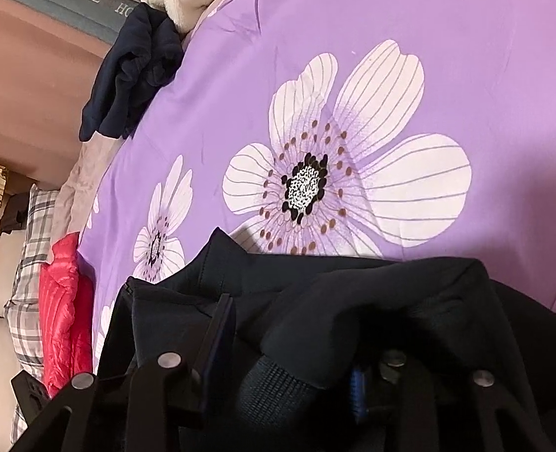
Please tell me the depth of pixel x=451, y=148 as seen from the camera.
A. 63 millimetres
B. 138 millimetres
B

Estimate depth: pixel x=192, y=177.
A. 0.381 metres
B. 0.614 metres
A

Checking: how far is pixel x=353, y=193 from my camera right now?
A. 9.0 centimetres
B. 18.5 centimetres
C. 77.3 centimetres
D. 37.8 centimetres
B

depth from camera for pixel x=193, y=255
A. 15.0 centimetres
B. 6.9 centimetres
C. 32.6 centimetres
C

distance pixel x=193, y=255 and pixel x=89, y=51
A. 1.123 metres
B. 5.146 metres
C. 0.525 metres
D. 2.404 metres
A

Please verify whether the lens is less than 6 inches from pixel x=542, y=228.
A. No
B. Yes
B

